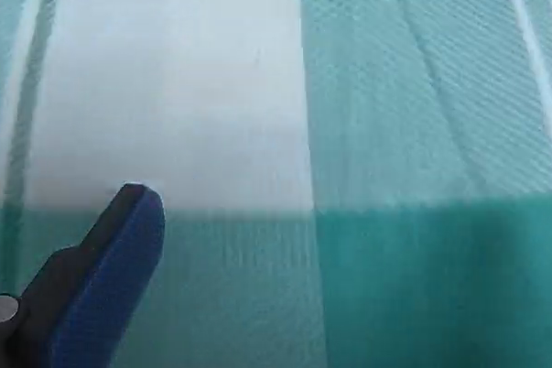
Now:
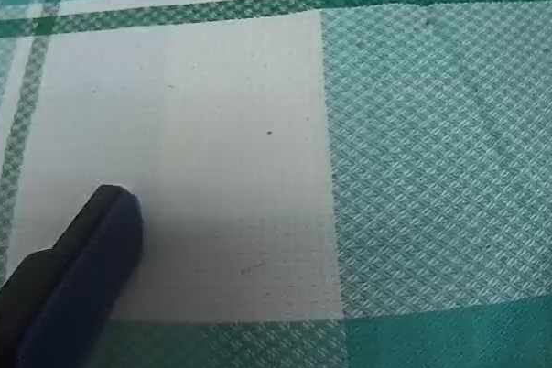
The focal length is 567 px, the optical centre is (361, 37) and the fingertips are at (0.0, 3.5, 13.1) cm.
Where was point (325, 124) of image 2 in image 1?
[300, 59]
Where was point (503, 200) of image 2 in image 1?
[443, 130]
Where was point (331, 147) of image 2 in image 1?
[306, 76]
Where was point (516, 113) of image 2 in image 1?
[456, 63]
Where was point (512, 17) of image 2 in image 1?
out of view
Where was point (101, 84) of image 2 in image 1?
[111, 17]
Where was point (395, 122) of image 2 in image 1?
[357, 60]
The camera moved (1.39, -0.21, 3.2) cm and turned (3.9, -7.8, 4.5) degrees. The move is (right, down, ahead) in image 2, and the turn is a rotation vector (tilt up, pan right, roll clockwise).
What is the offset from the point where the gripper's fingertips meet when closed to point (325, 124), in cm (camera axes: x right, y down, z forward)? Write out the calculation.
Match in image 1: (300, 59)
Lens distortion: small
With the camera's turn undone = (300, 59) rotated by (-3.9, 7.8, -4.5) degrees = (381, 99)
Parallax in x = 381 - 325 = 56 px
Pixels from centre = 381 - 361 = 20 px
Depth = (focal length * move right - pixels from centre * move ahead) / parallax = (567 * 1.39 - 20 * 3.2) / 56 = (788.13 - 64) / 56 = 724.13 / 56 = 12.9 cm
Right of the camera = (x - centre x) * depth / focal length = (325 - 361) * 12.9 / 567 = -0.8 cm
Down from the camera = (y - centre y) * depth / focal length = (124 - 37) * 12.9 / 567 = 2.0 cm
Offset = (right, down, depth) - fingertips = (-0.8, 2.0, 12.9) - (0.0, 3.5, 13.1) = (-0.8, -1.5, -0.2) cm
Is that point where the fingertips would close? maybe
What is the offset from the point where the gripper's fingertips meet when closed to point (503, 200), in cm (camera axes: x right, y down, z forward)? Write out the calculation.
Match in image 1: (443, 130)
Lens distortion: too large to triangulate
Depth ~ 11.5 cm
Right of the camera ~ 3.0 cm
Down from the camera ~ 3.5 cm
Offset = (right, down, depth) - fingertips = (3.0, 3.5, 11.5) - (0.0, 3.5, 13.1) = (3.0, 0.0, -1.6) cm
Is that point where the fingertips would close? maybe
